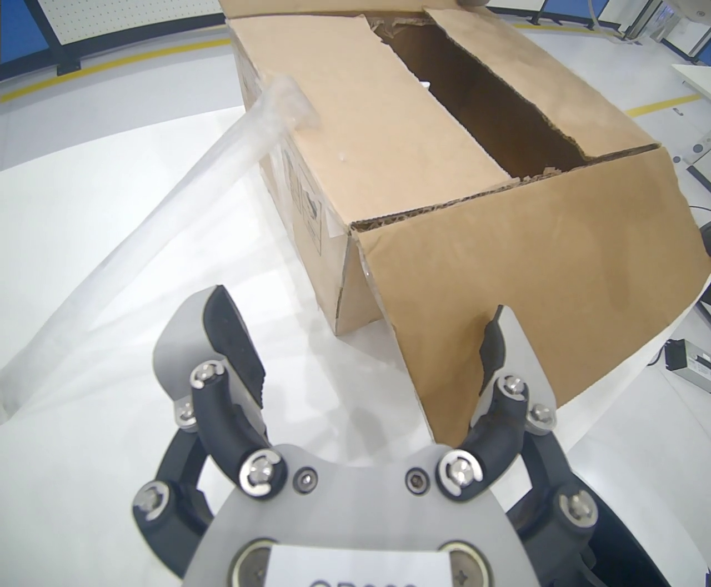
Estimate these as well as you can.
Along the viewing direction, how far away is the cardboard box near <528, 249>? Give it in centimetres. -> Close to 14 cm.
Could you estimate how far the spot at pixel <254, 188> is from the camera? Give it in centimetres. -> Its depth is about 33 cm.
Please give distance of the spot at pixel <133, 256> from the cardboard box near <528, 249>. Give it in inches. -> Best guess: 9 in.
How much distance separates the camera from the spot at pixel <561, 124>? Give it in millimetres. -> I'd estimate 185 mm.
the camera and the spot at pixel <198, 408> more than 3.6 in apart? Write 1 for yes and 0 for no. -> 0
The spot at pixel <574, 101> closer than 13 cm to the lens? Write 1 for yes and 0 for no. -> 0
